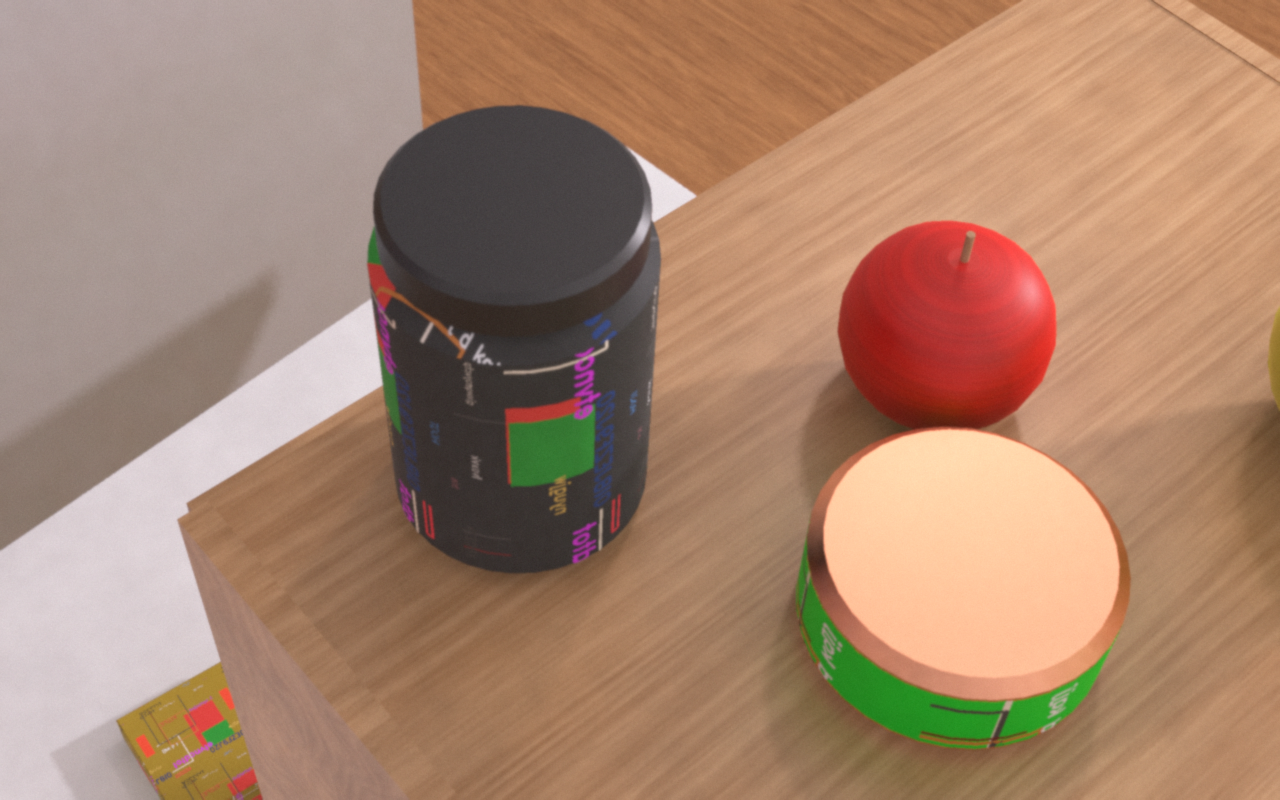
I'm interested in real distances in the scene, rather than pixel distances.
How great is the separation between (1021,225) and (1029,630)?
0.596ft

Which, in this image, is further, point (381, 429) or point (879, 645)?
point (381, 429)

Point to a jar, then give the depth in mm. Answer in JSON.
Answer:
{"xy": [516, 334], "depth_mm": 402}

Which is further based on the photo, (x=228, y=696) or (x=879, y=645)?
(x=228, y=696)

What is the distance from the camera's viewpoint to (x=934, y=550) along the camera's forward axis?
0.452 m

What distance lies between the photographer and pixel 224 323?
151.1 centimetres

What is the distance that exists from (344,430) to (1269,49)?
8.451ft

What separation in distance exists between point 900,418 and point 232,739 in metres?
0.596

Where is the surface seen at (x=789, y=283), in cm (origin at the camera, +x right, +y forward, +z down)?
(4.8, 55.5, -3.7)

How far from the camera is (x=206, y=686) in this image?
0.997m

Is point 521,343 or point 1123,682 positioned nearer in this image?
point 521,343

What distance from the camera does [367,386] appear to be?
3.827 ft

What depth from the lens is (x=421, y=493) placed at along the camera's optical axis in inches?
18.30

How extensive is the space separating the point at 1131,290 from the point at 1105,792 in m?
0.179

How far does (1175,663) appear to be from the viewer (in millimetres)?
474

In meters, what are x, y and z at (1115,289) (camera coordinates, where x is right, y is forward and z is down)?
(0.153, 0.559, -0.036)

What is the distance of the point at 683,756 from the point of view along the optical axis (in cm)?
45.1

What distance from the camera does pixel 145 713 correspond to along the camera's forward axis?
985 mm

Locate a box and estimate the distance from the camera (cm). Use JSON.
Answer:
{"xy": [192, 742], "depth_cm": 97.5}
